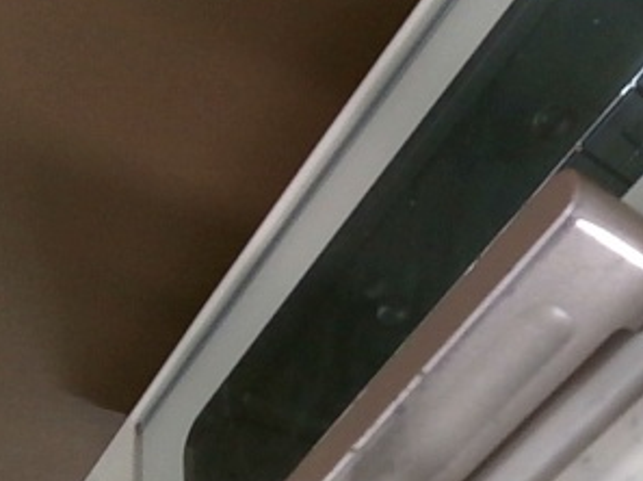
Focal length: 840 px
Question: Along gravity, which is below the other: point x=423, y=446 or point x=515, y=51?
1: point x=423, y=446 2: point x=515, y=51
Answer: 2

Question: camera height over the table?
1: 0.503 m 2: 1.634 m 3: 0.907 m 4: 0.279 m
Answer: 4

